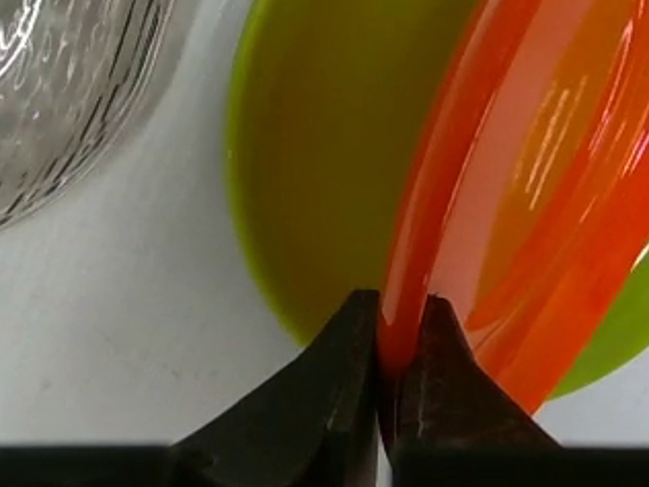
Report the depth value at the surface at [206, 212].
0.200 m
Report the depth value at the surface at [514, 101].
0.156 m
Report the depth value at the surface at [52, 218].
0.192 m
